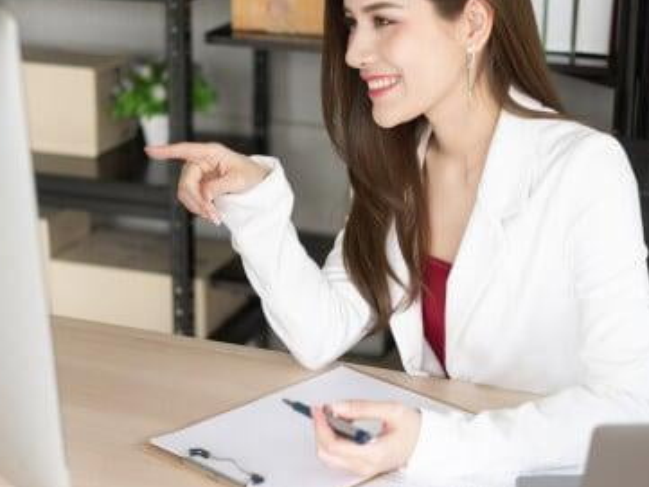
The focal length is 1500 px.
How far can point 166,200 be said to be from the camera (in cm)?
285

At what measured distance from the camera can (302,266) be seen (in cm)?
184

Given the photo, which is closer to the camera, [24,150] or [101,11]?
[24,150]

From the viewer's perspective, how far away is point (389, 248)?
1.95m

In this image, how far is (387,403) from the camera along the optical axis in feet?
4.90

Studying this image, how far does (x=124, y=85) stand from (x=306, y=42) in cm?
50

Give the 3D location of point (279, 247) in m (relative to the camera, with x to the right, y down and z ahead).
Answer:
(-0.05, 0.00, 1.81)

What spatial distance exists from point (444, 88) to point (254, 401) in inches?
18.7

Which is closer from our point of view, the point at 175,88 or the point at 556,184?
the point at 556,184

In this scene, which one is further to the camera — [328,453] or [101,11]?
[101,11]

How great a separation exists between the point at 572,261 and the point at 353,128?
0.37 meters

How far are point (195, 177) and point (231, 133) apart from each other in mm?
1401

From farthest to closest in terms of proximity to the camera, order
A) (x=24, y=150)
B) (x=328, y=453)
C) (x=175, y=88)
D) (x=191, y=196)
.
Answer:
(x=175, y=88) > (x=191, y=196) > (x=328, y=453) > (x=24, y=150)

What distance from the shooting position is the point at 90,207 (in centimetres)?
291

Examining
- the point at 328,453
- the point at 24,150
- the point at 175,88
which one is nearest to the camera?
the point at 24,150

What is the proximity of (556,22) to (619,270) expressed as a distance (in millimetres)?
884

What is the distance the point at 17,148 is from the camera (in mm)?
1092

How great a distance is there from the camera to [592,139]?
70.7 inches

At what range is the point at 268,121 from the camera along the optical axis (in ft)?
10.2

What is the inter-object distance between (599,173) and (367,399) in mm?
397

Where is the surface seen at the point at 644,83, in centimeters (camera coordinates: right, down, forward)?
(51, -25, 238)

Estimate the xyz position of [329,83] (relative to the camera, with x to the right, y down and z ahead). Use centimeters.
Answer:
(1, -21, 198)

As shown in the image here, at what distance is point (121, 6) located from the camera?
3.11 meters
